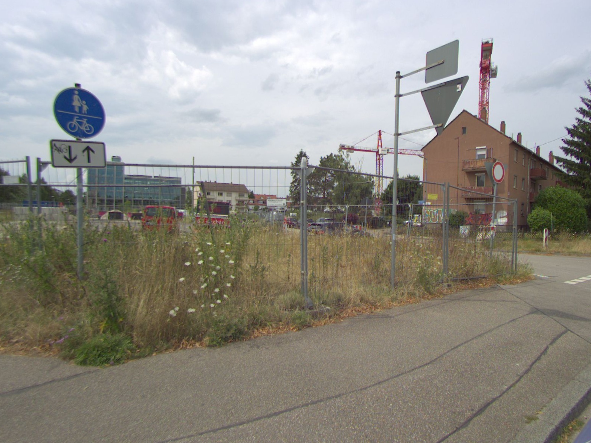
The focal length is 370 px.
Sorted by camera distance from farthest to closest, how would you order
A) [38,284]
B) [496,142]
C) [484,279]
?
1. [496,142]
2. [484,279]
3. [38,284]

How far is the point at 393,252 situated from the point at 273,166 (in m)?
3.49

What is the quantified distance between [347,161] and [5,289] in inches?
2465

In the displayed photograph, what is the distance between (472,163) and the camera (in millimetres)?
38123

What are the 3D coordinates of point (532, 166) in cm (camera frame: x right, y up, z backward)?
(2775, 618, -4218)

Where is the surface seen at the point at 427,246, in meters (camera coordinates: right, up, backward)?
(2.53, -0.46, -7.04)

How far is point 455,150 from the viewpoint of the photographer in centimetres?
4066

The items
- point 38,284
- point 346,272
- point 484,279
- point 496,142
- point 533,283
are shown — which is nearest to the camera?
point 38,284

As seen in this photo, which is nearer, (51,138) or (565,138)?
(51,138)

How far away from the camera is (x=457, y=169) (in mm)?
40407

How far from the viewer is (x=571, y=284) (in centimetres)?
852

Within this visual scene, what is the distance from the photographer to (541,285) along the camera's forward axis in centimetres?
791

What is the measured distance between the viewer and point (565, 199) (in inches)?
1435

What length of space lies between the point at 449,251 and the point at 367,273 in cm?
188

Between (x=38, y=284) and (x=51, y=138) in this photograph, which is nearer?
(x=38, y=284)

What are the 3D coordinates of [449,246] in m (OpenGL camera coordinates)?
(3.19, -0.50, -7.53)

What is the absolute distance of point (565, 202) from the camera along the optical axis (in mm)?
36168

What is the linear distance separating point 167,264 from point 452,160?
4126 centimetres

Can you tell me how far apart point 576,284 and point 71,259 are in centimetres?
1023

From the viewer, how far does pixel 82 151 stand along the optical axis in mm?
4803

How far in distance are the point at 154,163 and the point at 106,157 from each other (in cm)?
64

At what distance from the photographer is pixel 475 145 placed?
128 feet

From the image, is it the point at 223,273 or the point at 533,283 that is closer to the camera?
the point at 223,273
